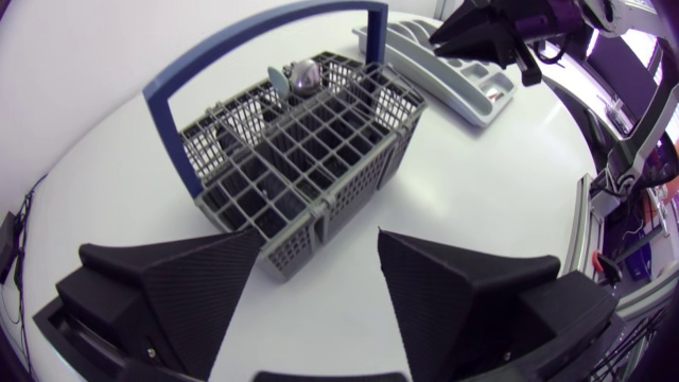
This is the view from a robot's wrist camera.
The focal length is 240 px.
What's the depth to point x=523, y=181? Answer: That's 0.318 m.
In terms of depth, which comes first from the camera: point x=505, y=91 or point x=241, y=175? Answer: The nearer one is point x=241, y=175.
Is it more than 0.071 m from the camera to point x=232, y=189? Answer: yes
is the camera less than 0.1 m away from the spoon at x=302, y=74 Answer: no
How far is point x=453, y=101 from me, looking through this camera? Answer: 0.383 m.
